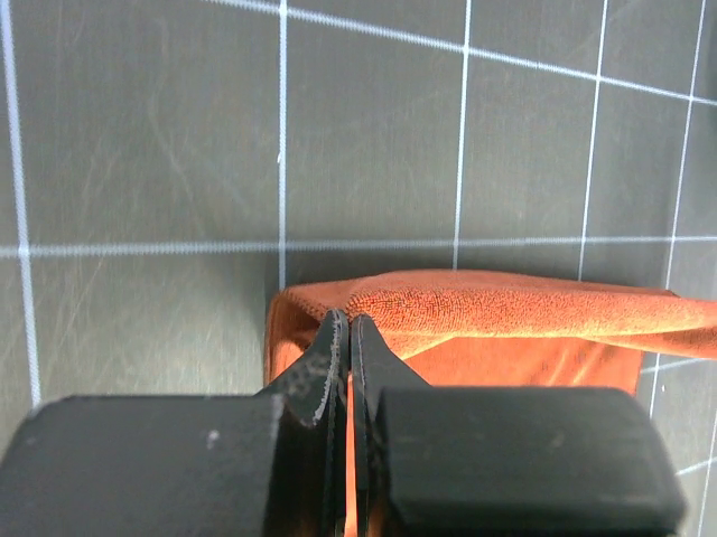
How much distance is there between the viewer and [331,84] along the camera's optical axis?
0.215 m

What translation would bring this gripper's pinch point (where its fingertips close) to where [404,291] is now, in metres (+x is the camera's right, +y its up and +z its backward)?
(0.020, 0.011, -0.014)

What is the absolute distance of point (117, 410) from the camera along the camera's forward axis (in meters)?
0.033

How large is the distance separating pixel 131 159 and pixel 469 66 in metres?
0.184

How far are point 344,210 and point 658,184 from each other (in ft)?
0.850

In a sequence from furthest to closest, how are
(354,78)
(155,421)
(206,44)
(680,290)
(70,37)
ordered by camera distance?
(680,290), (354,78), (206,44), (70,37), (155,421)

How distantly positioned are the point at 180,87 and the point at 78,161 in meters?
0.052

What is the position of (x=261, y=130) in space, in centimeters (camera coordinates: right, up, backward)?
(-4.6, 6.5, -20.4)

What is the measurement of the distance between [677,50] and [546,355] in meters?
0.245

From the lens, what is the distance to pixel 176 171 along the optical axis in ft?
0.627

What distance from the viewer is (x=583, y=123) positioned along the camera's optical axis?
0.949 feet

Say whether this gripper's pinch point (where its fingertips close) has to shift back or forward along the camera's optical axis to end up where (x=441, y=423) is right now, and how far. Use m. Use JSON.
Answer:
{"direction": "back", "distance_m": 0.117}

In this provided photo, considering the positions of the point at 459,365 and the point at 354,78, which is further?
the point at 459,365

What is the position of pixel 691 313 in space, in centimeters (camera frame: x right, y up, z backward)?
(19.0, -2.5, -24.9)

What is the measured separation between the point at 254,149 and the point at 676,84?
1.048 feet

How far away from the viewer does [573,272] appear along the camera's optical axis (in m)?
0.304

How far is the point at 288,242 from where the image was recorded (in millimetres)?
216

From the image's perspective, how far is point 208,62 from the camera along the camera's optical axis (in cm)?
19.0

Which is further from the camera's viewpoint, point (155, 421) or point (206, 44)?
point (206, 44)

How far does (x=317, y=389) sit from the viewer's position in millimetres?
83

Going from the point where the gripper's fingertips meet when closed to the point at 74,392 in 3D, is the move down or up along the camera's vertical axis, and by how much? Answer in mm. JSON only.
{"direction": "down", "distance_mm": 34}

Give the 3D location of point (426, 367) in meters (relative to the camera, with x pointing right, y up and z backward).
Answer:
(0.039, -0.057, -0.258)

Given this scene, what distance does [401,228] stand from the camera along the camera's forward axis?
242 mm

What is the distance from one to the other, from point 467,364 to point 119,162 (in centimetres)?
21.5

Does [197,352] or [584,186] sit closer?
[197,352]

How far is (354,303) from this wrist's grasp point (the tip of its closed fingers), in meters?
0.008

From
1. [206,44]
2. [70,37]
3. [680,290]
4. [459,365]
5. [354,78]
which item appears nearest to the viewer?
[70,37]
